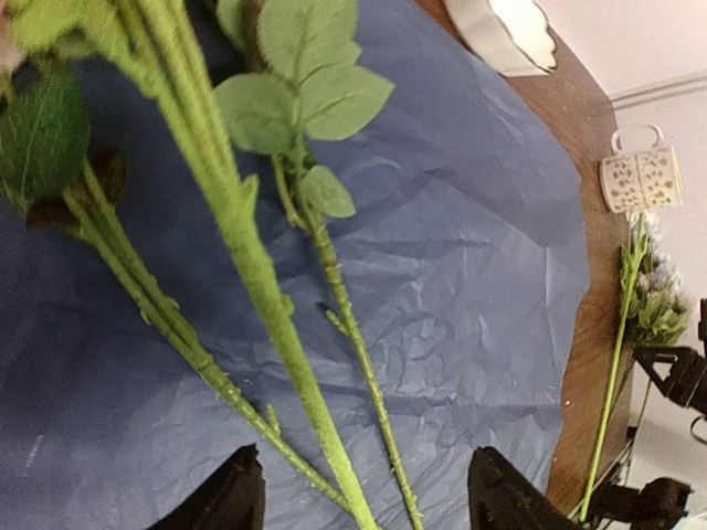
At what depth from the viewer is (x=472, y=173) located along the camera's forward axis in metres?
0.249

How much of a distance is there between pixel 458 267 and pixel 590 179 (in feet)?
1.117

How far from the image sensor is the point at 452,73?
246 mm

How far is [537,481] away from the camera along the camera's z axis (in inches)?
11.62

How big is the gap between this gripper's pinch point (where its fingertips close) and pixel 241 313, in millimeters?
84

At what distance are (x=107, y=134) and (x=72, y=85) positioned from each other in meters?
0.039

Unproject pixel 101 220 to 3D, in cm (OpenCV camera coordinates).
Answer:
(-8.6, -1.8, 10.1)

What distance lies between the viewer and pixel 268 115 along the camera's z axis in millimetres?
127

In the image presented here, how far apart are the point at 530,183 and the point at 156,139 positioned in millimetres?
293

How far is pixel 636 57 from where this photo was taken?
18.84 inches

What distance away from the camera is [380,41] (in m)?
0.202

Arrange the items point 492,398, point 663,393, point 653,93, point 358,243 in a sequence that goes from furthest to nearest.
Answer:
point 653,93 > point 663,393 > point 492,398 > point 358,243

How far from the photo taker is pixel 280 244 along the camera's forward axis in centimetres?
16.0

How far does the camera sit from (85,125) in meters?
0.087

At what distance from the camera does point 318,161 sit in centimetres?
16.9

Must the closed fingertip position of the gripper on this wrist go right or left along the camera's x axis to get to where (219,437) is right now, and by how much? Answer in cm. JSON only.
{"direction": "left", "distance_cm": 6.1}

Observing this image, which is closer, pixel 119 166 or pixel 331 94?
pixel 119 166

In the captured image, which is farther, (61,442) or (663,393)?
(663,393)

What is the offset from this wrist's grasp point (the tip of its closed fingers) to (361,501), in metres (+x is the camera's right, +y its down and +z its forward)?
(-0.002, 0.046, 0.049)

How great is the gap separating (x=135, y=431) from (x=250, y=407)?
4.9 centimetres

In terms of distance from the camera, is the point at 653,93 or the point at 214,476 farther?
the point at 653,93

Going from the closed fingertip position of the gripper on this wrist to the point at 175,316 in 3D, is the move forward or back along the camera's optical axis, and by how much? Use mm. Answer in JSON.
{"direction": "forward", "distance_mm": 24}

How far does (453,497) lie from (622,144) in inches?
31.19

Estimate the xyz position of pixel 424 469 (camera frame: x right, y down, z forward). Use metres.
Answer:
(0.038, 0.120, 0.207)

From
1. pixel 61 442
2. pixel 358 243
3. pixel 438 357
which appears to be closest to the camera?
pixel 61 442

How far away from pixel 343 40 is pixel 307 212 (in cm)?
7.2

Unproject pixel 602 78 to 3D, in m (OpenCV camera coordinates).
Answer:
(0.479, -0.395, 0.566)
